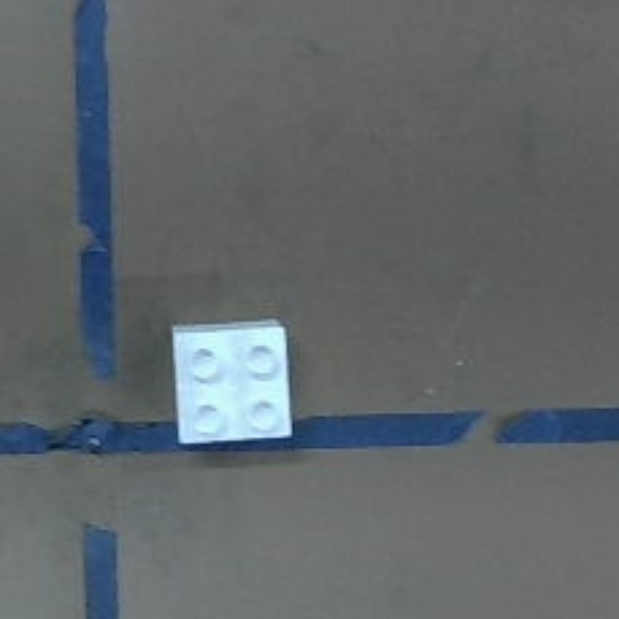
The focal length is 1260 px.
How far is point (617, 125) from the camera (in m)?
0.367
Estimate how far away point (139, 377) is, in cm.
37.6
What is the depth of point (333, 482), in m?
0.377
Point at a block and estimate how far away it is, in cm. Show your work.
Pixel: (228, 366)
Edge pixels: (228, 325), (235, 438)
Size in the image = √((235 − 228)² + (438 − 325)²) = 113 px
Actual size ≈ 3.2 cm
Depth = focal length × actual size ÷ size in the image = 1260 × 3.2 ÷ 113 = 35.7 cm
